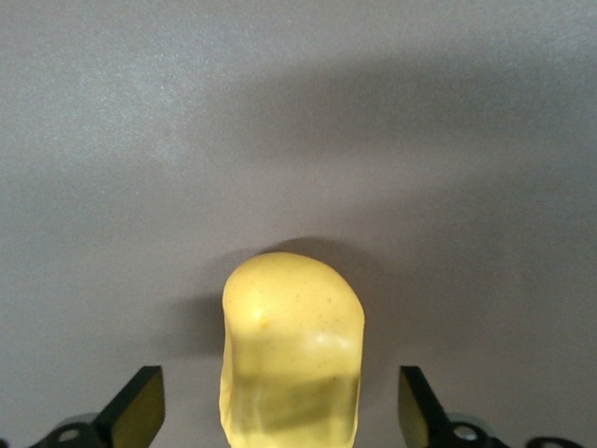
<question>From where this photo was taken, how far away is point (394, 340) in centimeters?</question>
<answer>18.4 cm</answer>
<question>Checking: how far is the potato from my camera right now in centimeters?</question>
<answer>14.2 cm</answer>
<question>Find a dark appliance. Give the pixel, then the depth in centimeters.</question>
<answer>Can't see any dark appliance</answer>
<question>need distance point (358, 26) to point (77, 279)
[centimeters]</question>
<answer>15.8 cm</answer>
